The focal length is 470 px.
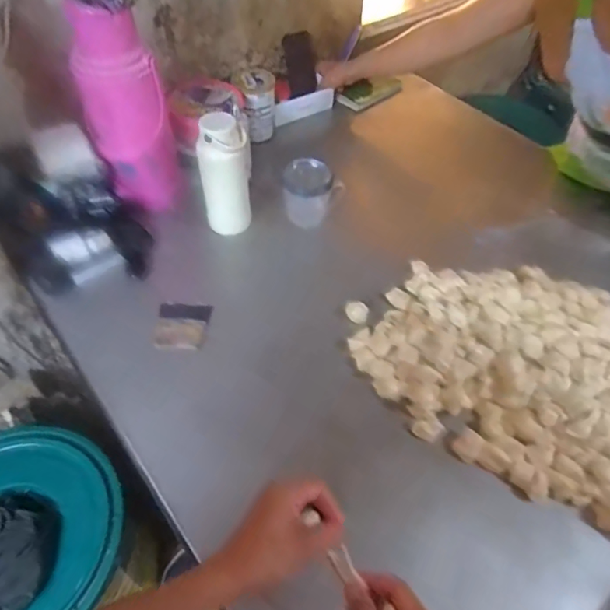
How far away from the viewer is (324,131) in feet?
4.014

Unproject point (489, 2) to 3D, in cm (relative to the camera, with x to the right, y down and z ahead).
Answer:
(35.4, -57.9, 90.2)

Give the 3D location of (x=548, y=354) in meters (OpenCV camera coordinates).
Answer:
(0.363, 0.074, 0.703)

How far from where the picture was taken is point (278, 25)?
110.1 cm

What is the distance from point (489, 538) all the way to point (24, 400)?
3.078 ft

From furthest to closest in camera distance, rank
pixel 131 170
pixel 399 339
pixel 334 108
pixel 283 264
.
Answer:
1. pixel 334 108
2. pixel 283 264
3. pixel 131 170
4. pixel 399 339

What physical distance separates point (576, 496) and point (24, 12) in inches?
44.94

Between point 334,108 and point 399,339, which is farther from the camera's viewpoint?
point 334,108

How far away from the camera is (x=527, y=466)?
2.161 feet

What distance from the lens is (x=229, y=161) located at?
2.608ft

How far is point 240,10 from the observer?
1.023 m

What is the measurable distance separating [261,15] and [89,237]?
63.0cm

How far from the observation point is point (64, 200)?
0.866m

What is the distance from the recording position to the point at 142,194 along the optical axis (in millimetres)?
938

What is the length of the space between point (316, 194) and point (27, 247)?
533 mm

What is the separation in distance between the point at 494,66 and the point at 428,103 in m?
0.526

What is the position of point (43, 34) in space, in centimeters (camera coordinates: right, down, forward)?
(-47.5, -49.2, 85.6)

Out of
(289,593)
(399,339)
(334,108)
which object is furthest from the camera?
(334,108)

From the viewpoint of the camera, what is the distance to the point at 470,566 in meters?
0.666

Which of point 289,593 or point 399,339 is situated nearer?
point 289,593

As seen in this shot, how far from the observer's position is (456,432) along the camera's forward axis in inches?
28.57

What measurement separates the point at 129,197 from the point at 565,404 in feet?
2.766
